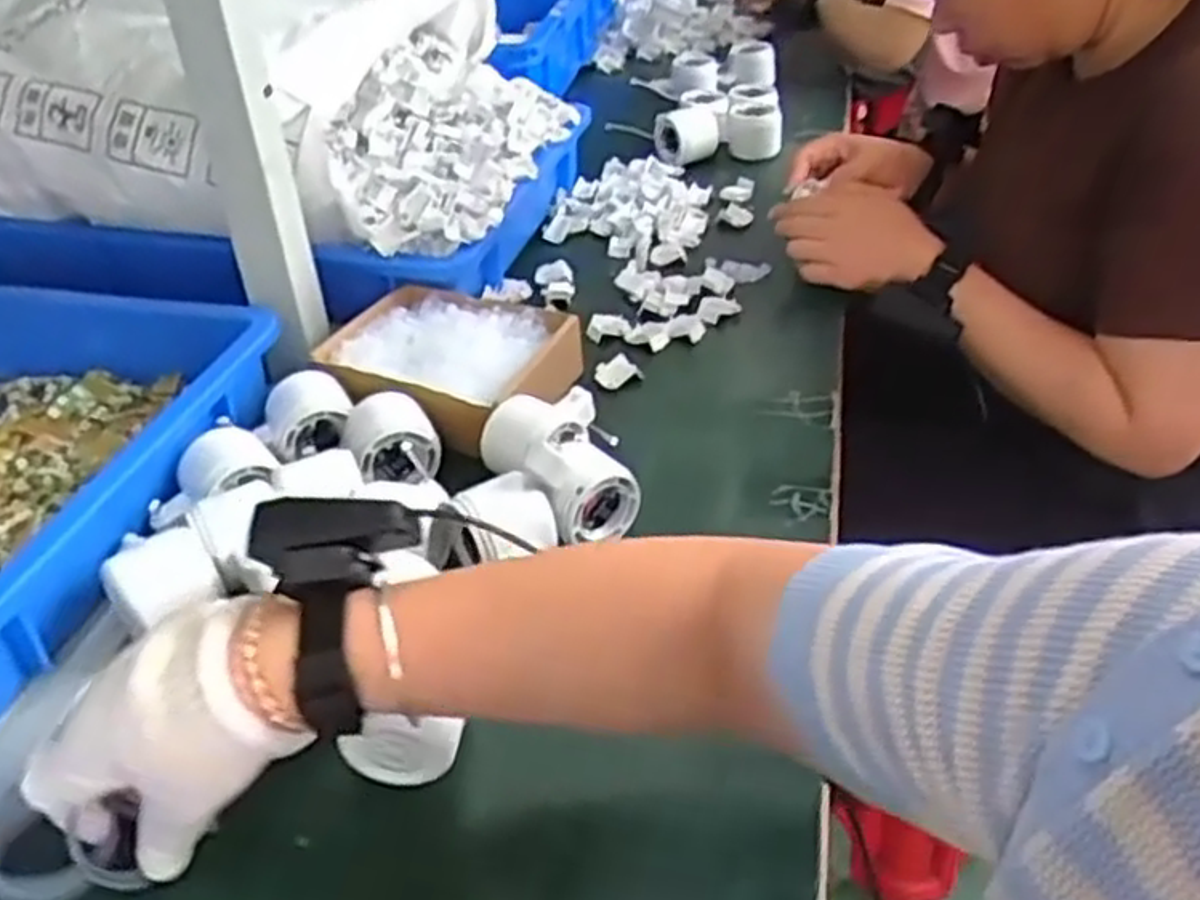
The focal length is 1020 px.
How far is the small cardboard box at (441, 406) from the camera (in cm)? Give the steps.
Edge pixels: (317, 346), (567, 392)
Real size ≈ 19.4 cm
Size in pixels = √((567 − 317)² + (392 − 346)²) = 254 px
Distance from the camera = focal length × real size / size in pixels = 1020 × 19.4 / 254 = 77.9 cm
